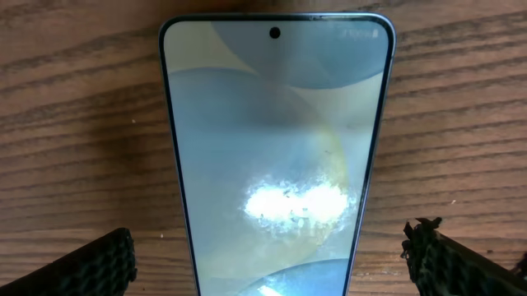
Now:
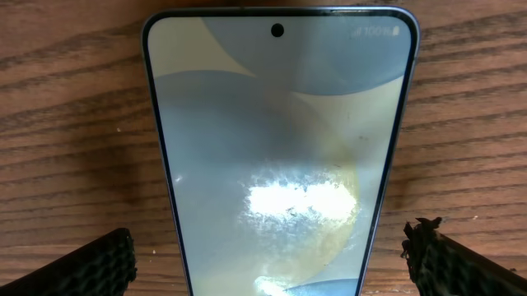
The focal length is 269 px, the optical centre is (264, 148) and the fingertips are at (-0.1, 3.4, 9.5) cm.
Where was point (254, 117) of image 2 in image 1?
[254, 109]
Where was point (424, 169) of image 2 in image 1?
[406, 157]
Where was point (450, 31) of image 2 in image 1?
[424, 34]
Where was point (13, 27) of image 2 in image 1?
[45, 30]
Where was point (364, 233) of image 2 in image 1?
[353, 215]
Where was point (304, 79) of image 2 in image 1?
[297, 75]
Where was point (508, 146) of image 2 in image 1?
[478, 136]
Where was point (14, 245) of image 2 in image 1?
[33, 229]
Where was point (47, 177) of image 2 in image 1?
[67, 164]
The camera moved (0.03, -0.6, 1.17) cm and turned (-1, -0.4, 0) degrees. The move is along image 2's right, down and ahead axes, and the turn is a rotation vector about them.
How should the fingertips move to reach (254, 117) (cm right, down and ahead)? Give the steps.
In image 1: (254, 109)
Lens distortion: small
Corrected for the turn = (254, 109) rotated by (1, 0.4, 0) degrees = (256, 104)
Shift in y = 104 - 117 = -13 px
Pixels from centre = 104 - 148 = -44 px
Depth = (focal length * move down - pixels from centre * move ahead) / shift = (269 * (-0.6) - (-44) * 1.17) / (-13) = (-161.4 - (-51.48)) / (-13) = -109.92 / (-13) = 8.5 cm
Right of the camera = (x - centre x) * depth / focal length = (254 - 264) * 8.5 / 269 = -0.3 cm
Down from the camera = (y - centre y) * depth / focal length = (117 - 148) * 8.5 / 269 = -1.0 cm
From the fingertips = (right, down, depth) - fingertips = (-0.3, -1.0, 8.5) - (-0.1, 3.4, 9.5) = (-0.2, -4.4, -1.0) cm
Between the fingers? no
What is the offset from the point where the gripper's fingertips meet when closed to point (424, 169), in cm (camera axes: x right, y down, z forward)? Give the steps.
In image 1: (406, 157)
Lens distortion: small
Corrected for the turn = (406, 157) rotated by (1, 0.4, 0) degrees = (408, 152)
Shift in y = 152 - 169 = -17 px
Pixels from centre = 152 - 148 = 4 px
Depth = (focal length * move down - pixels from centre * move ahead) / shift = (269 * (-0.6) - 4 * 1.17) / (-17) = (-161.4 - 4.68) / (-17) = -166.08 / (-17) = 9.8 cm
Right of the camera = (x - centre x) * depth / focal length = (424 - 264) * 9.8 / 269 = 5.8 cm
Down from the camera = (y - centre y) * depth / focal length = (169 - 148) * 9.8 / 269 = 0.8 cm
From the fingertips = (right, down, depth) - fingertips = (5.8, 0.8, 9.8) - (-0.1, 3.4, 9.5) = (5.9, -2.6, 0.3) cm
Between the fingers? no
